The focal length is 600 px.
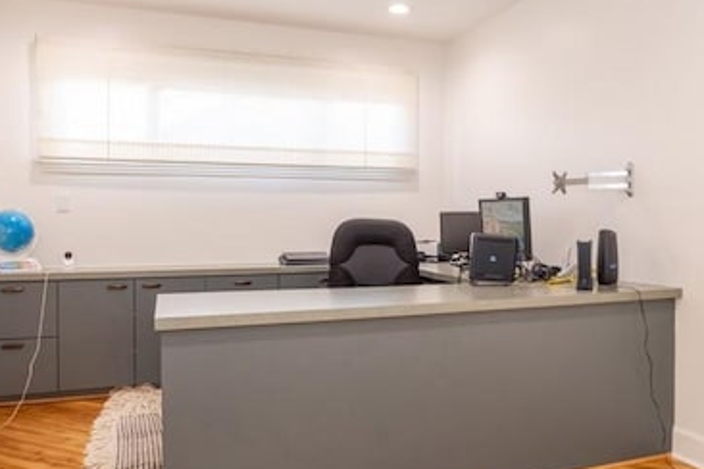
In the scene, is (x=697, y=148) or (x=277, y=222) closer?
(x=697, y=148)

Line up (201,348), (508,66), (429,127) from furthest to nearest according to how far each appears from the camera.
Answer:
(429,127) → (508,66) → (201,348)

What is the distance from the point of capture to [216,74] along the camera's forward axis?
15.0ft

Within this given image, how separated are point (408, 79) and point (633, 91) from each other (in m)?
2.31

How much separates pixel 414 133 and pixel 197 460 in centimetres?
352

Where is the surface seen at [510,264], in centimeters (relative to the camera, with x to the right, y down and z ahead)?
(79, 15, 289)

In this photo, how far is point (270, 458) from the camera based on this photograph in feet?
7.15

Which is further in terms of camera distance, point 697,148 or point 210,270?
point 210,270

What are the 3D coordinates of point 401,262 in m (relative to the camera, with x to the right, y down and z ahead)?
(0.29, 0.16, 3.43)

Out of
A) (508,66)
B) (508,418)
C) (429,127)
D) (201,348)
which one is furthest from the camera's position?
(429,127)

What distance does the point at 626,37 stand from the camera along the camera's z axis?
303 cm

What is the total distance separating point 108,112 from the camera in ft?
14.3

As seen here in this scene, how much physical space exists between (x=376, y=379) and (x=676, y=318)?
155 cm

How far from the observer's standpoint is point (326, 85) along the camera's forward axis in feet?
15.7

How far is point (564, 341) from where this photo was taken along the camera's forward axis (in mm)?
2578

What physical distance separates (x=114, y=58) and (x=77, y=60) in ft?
0.76

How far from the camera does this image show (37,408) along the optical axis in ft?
12.5

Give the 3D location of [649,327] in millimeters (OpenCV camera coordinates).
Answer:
(1415, 443, 2724)

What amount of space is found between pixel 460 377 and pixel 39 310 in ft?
9.09

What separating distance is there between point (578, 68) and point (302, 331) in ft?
7.71

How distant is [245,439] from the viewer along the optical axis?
2.15 metres

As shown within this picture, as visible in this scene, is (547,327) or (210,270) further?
(210,270)

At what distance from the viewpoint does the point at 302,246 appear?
15.8 ft
